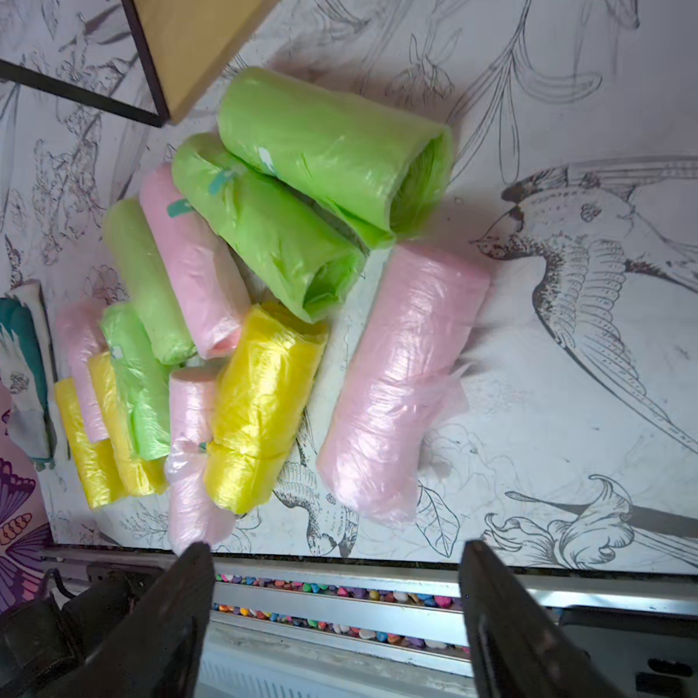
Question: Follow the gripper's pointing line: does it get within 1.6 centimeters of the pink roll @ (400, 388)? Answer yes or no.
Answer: no

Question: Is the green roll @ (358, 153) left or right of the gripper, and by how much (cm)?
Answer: 1 centimeter to the right

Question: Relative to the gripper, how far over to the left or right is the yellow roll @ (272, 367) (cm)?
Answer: 4 centimeters to the left

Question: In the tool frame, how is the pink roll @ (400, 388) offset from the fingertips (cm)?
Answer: 3 centimeters to the right; 2 centimeters down; 11 centimeters forward

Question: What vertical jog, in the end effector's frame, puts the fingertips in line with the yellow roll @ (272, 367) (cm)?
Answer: 4 centimeters down

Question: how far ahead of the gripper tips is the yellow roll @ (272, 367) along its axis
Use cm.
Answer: 16 centimeters

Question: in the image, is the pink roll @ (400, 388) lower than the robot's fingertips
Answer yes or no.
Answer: no

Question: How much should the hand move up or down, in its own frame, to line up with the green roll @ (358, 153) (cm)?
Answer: 8 centimeters up

